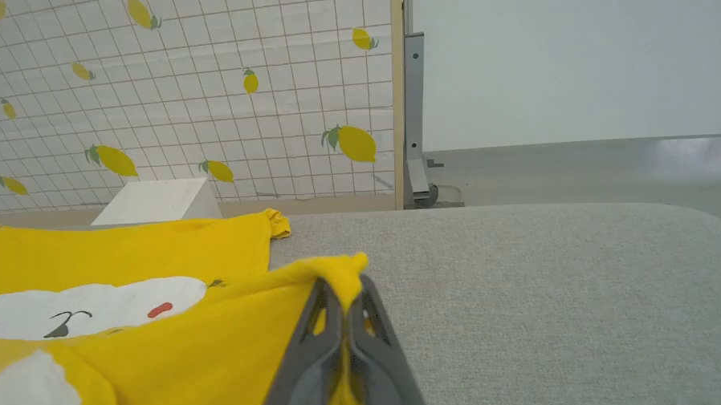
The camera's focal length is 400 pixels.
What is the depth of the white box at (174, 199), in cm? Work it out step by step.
Real span ≈ 24.9 cm
Edges: (107, 204), (213, 197)
Apparent span = √((213 - 107)² + (204 - 197)²) = 106 px
Depth = focal length · real span / apparent span = 400 · 24.9 / 106 = 94.0 cm
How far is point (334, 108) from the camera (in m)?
0.812
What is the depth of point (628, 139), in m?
0.979
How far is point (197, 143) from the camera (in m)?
0.897
